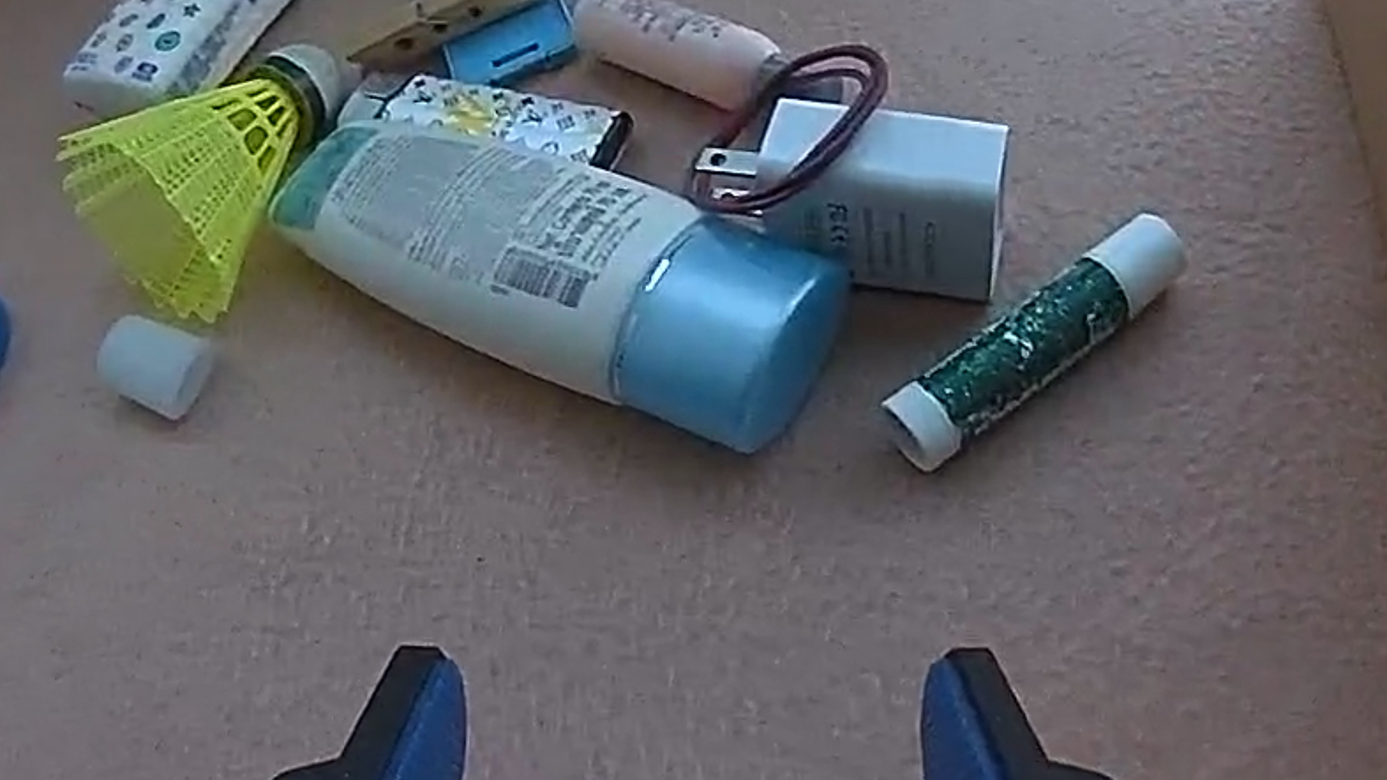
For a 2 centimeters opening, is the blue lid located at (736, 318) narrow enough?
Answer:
No.
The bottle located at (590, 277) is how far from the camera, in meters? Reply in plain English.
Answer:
From the lens, the bottle located at (590, 277) is about 0.206 meters away.
